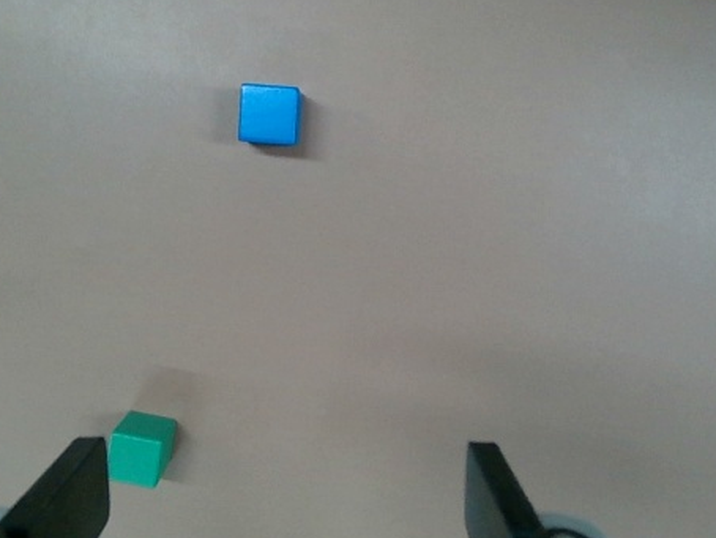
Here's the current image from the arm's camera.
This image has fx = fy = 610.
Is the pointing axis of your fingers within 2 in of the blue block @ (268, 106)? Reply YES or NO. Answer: NO.
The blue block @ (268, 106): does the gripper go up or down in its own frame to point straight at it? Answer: Up.
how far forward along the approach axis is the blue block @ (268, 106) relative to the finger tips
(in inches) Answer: 14.9 in.
